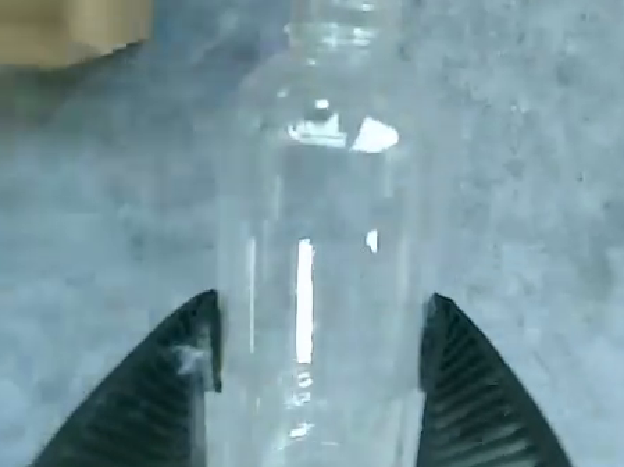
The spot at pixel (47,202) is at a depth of 0.17 metres.
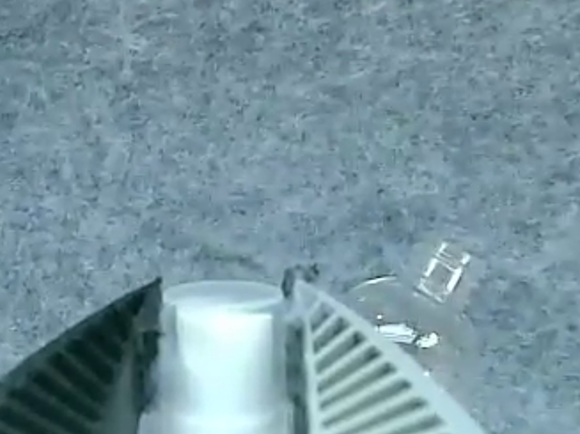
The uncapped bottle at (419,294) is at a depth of 0.24 metres.
